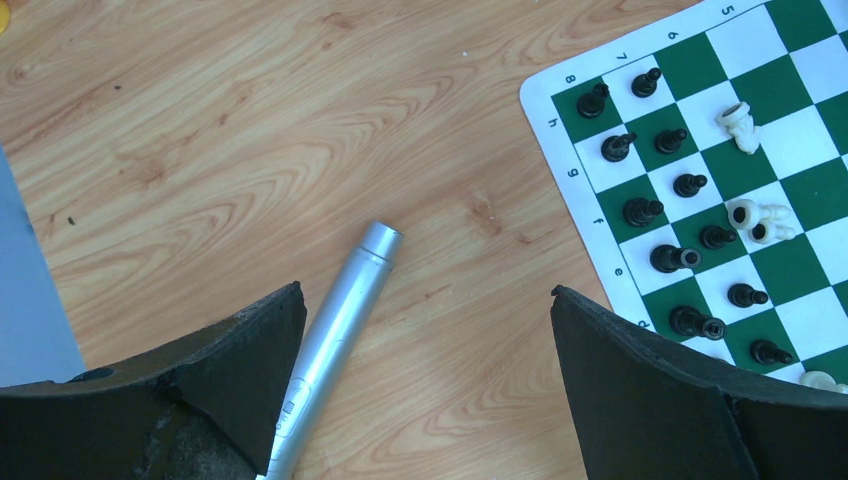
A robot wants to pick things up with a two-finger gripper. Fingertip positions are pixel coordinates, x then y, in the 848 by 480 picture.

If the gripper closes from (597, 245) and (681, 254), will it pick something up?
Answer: No

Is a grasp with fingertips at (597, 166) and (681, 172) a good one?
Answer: No

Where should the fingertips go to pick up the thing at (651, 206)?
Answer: [[597, 211], [681, 212]]

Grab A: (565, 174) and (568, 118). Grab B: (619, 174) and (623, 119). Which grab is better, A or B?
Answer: B

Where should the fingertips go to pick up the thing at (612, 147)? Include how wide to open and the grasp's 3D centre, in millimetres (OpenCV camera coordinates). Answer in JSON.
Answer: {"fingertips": [[616, 117], [616, 174]], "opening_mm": 38, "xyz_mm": [123, -66, 287]}

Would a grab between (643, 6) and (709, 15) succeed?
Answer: No

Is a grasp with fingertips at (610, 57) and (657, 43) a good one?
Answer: No

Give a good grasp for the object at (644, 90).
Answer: [[640, 61], [649, 111]]

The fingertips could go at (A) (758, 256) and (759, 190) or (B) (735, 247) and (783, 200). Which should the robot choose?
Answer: A

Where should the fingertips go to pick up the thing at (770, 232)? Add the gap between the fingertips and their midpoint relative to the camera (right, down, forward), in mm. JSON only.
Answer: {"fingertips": [[758, 187], [759, 260]], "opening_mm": 47, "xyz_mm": [211, -13, 275]}

